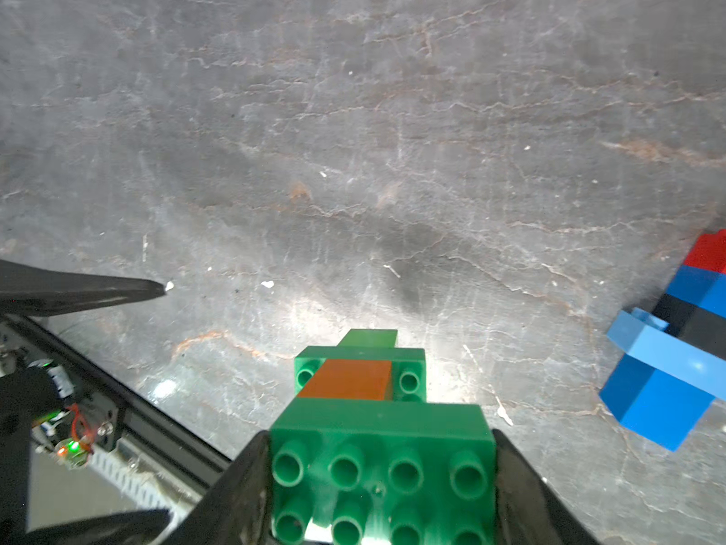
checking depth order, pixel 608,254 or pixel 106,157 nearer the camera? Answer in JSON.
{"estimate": "pixel 608,254"}
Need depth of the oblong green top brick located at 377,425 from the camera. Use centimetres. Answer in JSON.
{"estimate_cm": 8.8}
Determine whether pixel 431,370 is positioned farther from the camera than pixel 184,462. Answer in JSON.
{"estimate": false}
